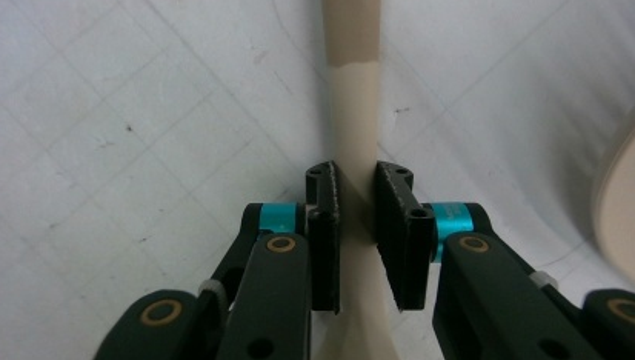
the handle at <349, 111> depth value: 0.10 m
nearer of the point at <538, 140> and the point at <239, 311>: The point at <239, 311>
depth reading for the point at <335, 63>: 0.10 m
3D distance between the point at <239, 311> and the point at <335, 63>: 0.08 m
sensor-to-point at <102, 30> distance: 0.10 m
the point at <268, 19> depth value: 0.11 m
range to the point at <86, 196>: 0.11 m
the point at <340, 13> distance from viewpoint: 0.10 m
